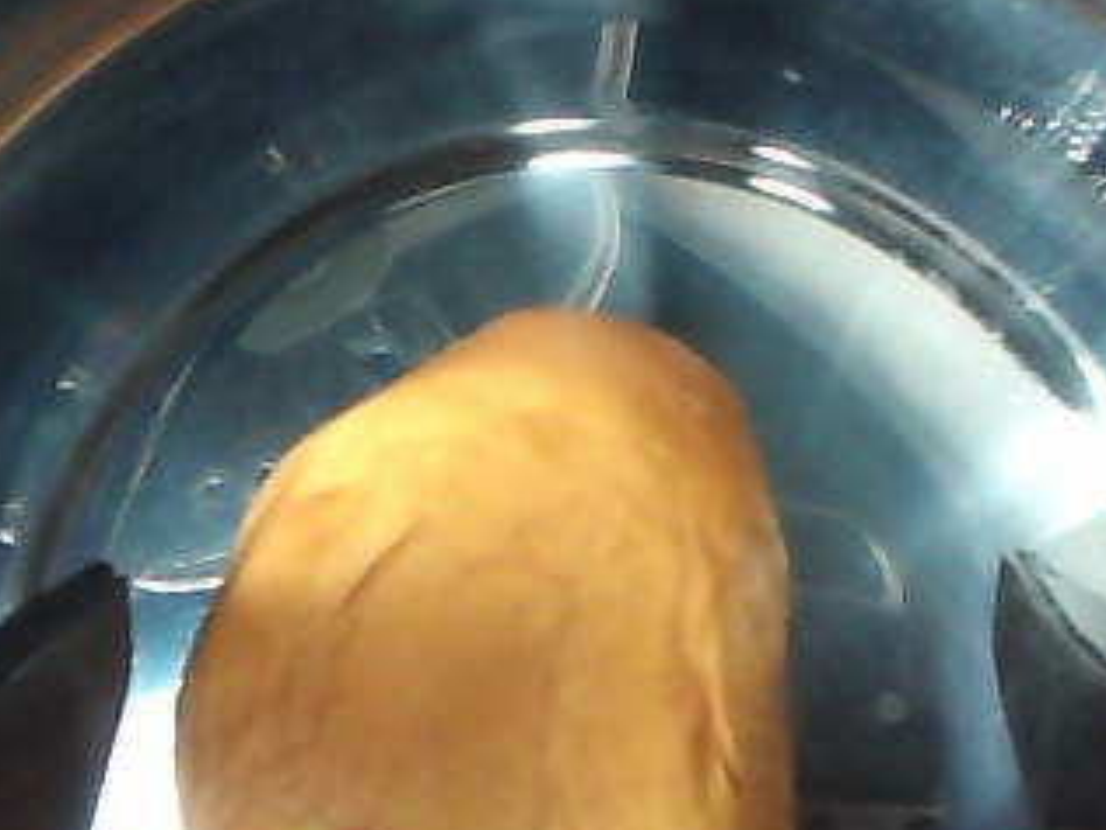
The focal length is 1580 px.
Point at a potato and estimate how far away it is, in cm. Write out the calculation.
Position in the image: (481, 765)
Edge pixels: (183, 695), (782, 695)
Size in the image = 782 − 183 = 599 px
Real size ≈ 4.5 cm
Distance from the camera = focal length × real size / size in the image = 1580 × 4.5 / 599 = 11.9 cm
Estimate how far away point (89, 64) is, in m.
0.170
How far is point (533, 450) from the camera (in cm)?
11.8
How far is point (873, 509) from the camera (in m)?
0.183
